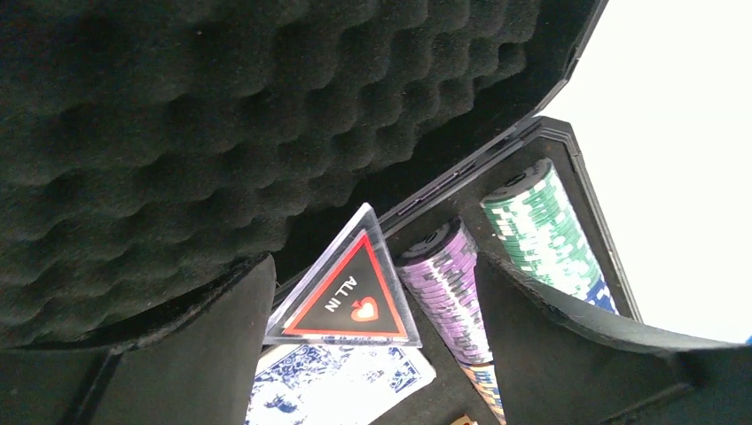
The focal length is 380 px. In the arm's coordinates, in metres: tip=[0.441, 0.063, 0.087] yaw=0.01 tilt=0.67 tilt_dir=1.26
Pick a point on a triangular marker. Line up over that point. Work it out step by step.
Triangular marker: at (348, 296)
Spot straight below the gripper: (369, 252)
Offset right in the image ~ -0.009 m
Offset up in the image ~ -0.019 m
Image right, in the arm's axes = (cos(yaw), sin(yaw)) = (cos(0.01), sin(0.01)) = (1.000, 0.010)
Image up, in the arm's axes = (-sin(yaw), cos(yaw)) = (-0.010, 1.000)
Move = offset right * image right + offset up * image up = -0.009 * (1.000, 0.010) + (-0.019) * (-0.010, 1.000) = (-0.009, -0.019) m
New position = tip + move = (0.441, 0.063) + (-0.009, -0.019) = (0.432, 0.044) m
Length of the move = sqrt((-0.009)**2 + (-0.019)**2) = 0.021 m
Lined up already (within 0.02 m)? 0.021 >= 0.02, so no
